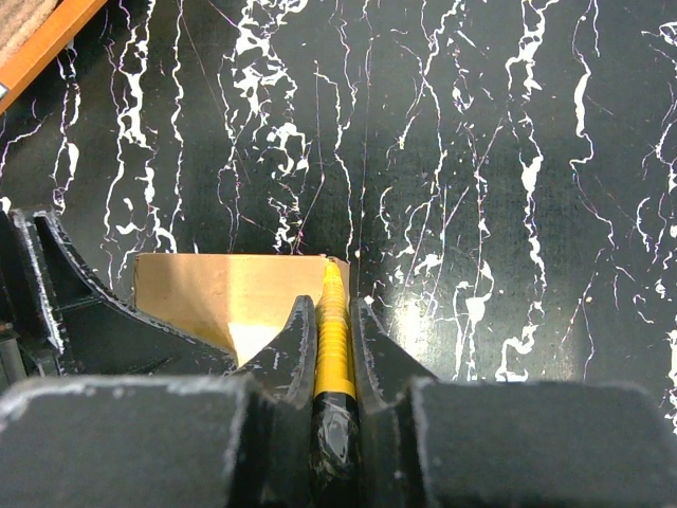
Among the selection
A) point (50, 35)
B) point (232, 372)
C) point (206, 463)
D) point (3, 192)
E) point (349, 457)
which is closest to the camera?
point (206, 463)

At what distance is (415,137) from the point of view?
320 millimetres

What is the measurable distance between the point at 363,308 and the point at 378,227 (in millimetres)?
192

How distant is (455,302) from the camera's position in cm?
31.2

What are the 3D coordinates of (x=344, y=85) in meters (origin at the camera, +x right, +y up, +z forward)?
(0.001, 0.137, 0.327)

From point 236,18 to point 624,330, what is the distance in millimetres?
388

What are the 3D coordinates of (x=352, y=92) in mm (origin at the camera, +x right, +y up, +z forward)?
(8, 131, 326)

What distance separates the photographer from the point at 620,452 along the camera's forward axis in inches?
1.21

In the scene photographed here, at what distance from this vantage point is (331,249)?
322mm

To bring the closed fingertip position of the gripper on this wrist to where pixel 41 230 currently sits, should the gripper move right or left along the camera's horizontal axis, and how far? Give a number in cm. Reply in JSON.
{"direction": "left", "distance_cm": 10.2}

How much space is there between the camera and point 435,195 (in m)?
0.317

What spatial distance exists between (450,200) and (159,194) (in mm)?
232

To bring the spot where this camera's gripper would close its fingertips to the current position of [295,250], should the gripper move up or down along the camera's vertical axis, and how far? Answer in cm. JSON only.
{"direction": "up", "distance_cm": 2.6}

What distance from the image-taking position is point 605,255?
0.305 m

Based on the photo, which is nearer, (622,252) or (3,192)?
(622,252)

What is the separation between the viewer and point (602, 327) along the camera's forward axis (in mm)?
302

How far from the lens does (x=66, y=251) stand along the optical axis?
0.475ft

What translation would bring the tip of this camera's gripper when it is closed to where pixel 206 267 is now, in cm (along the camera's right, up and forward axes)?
(-7.2, 1.5, 7.4)

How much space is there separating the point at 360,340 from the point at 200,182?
27.0cm

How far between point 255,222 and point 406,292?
130 millimetres

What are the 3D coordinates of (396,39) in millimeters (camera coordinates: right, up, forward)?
(42, 173, 325)

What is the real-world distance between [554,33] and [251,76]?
240 mm

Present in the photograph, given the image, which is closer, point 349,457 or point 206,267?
point 349,457

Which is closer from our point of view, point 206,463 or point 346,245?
point 206,463

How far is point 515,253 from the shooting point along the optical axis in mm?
310

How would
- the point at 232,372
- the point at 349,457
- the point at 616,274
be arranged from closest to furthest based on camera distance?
the point at 349,457 → the point at 232,372 → the point at 616,274

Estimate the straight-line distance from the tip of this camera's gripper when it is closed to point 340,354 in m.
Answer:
0.040
